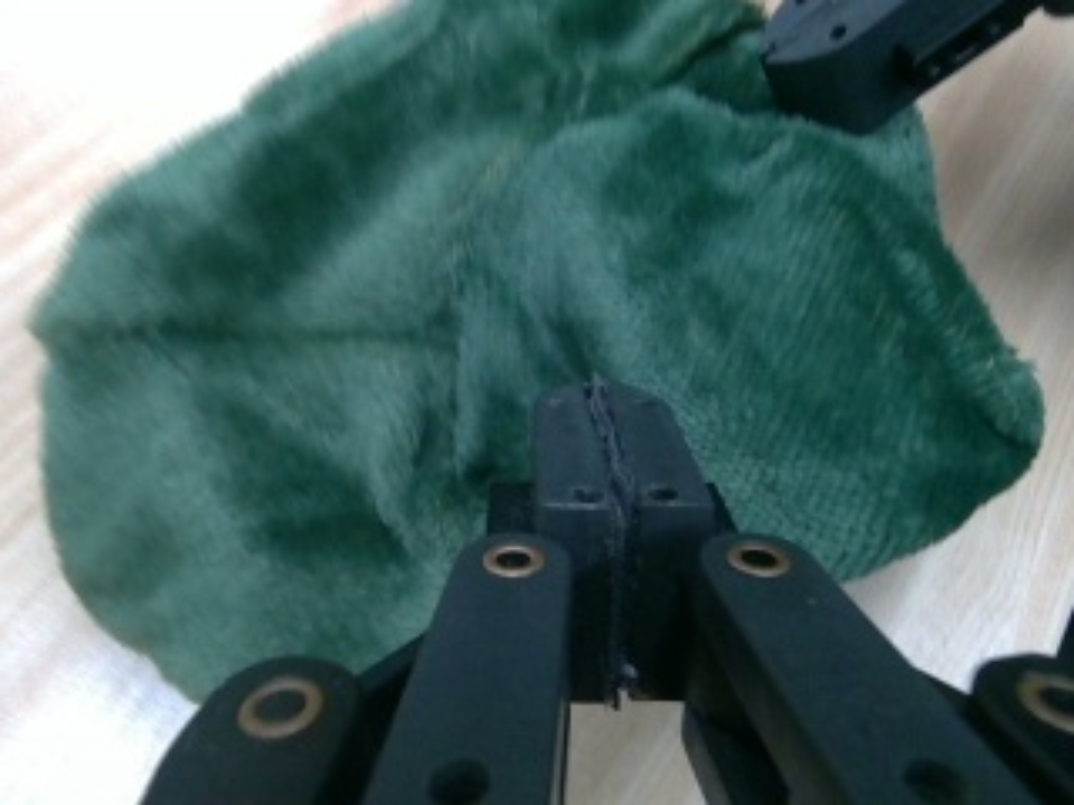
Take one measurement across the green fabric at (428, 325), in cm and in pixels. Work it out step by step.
Actual size ≈ 14.5 cm
Endpoints: (45, 397), (936, 232)
Apparent size = √((936 - 45)² + (397 - 232)²) = 906 px
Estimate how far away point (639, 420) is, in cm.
9.2
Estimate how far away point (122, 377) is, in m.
0.124
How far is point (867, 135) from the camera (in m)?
0.130
